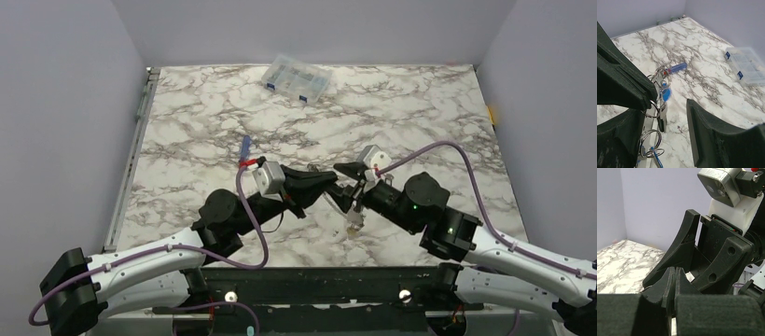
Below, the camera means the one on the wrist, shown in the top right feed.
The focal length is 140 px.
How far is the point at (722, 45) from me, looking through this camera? 71.9cm
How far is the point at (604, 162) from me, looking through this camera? 6.0cm
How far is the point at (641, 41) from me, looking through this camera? 64.5cm
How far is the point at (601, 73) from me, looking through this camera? 8.1cm
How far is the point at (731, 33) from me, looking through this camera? 71.7cm
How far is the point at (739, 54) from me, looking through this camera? 62.0cm
